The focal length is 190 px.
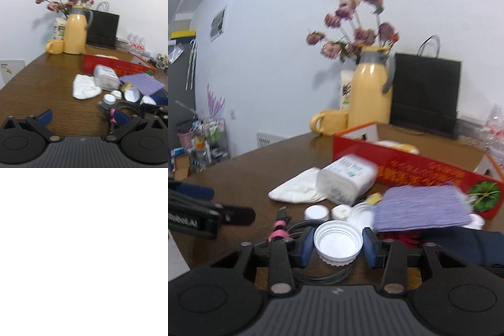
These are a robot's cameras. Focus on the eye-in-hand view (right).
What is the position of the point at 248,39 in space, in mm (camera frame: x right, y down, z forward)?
(-659, -997, 1101)

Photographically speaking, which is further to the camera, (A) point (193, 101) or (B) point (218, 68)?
(A) point (193, 101)

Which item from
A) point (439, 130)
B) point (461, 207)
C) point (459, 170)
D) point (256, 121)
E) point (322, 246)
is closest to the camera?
point (322, 246)

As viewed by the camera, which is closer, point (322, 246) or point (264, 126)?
point (322, 246)

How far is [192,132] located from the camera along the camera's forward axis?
163.2cm

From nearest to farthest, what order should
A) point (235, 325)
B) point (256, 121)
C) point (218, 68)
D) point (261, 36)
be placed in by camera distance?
point (235, 325)
point (261, 36)
point (256, 121)
point (218, 68)

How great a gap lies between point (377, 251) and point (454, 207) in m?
0.122

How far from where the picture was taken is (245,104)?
1.329 meters

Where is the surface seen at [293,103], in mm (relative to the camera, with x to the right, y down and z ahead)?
(-246, -380, 1065)

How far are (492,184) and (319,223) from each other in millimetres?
266

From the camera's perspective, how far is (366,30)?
0.522 meters

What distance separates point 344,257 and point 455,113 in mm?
622

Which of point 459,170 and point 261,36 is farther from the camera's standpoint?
point 261,36

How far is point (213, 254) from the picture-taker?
168 mm

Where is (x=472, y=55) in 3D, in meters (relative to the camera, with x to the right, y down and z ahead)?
(0.513, -0.450, 0.498)

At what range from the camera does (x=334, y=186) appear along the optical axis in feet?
0.876

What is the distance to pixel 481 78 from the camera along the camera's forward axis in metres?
0.514

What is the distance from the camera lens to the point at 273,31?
96.5 cm

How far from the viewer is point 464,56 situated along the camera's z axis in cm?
52.1

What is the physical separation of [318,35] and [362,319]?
0.859 m

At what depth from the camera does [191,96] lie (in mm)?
1896

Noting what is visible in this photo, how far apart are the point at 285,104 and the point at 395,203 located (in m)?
1.060

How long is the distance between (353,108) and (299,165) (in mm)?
297
